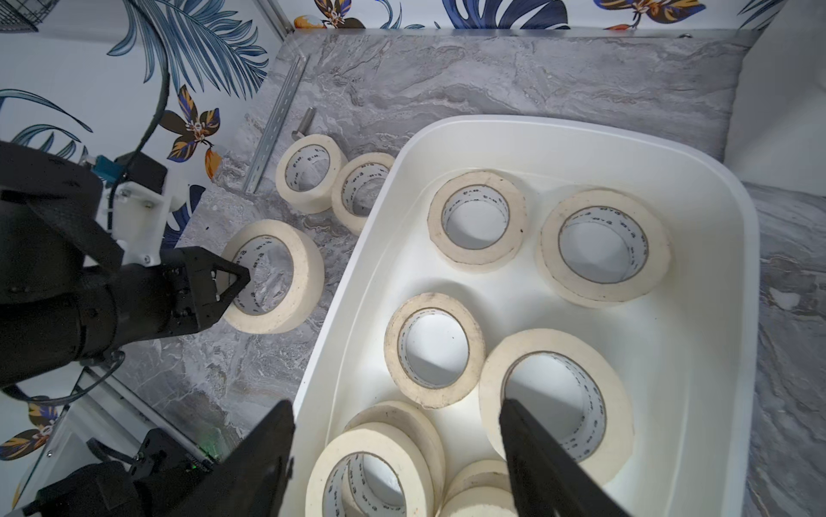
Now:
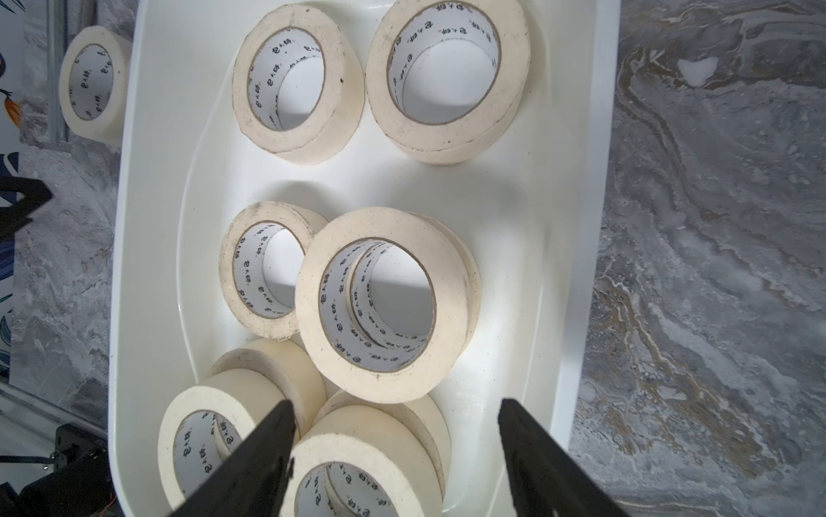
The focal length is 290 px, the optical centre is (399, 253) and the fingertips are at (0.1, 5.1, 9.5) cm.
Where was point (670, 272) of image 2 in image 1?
[774, 446]
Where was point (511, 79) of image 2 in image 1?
[656, 269]
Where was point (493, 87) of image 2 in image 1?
[641, 270]
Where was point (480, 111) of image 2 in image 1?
[630, 283]
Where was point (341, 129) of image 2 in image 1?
[507, 260]
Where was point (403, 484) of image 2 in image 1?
out of view
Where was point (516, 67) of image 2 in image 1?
[660, 263]
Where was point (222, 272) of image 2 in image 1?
[387, 337]
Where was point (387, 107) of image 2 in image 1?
[556, 258]
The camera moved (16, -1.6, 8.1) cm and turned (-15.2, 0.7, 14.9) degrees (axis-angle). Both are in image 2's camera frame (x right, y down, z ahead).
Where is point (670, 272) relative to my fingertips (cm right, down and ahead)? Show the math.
In image 1: (774, 446)
Lens distortion: small
Without the rotation = (774, 446) rotated by (15.2, -0.7, -14.9) degrees = (757, 261)
Disparity in x = 757 - 670 = 87 px
Pixels from centre = 757 - 399 = 358 px
Depth = (focal length × move right - pixels from centre × move ahead) / disparity = (290 × 16 - 358 × 8.1) / 87 = (4640 - 2899.8) / 87 = 1740.2 / 87 = 20.0 cm
Right of the camera = (x - centre x) × depth / focal length = (670 - 399) × 20.0 / 290 = 18.7 cm
Down from the camera = (y - centre y) × depth / focal length = (272 - 253) × 20.0 / 290 = 1.3 cm
From the fingertips = (right, down, depth) - fingertips = (18.7, 1.3, 20.0) - (0.1, 5.1, 9.5) = (18.6, -3.8, 10.5) cm
Between the fingers? no
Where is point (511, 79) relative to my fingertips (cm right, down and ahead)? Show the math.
In image 1: (656, 269)
Lens distortion: small
Without the rotation = (656, 269) rotated by (15.2, -0.7, -14.9) degrees = (648, 122)
Disparity in x = 648 - 511 = 137 px
Pixels from centre = 648 - 399 = 249 px
Depth = (focal length × move right - pixels from centre × move ahead) / disparity = (290 × 16 - 249 × 8.1) / 137 = (4640 - 2016.9) / 137 = 2623.1 / 137 = 19.1 cm
Right of the camera ≈ 7.4 cm
Down from the camera ≈ -10.7 cm
From the fingertips = (right, down, depth) - fingertips = (7.4, -10.7, 19.1) - (0.1, 5.1, 9.5) = (7.3, -15.8, 9.6) cm
Between the fingers? no
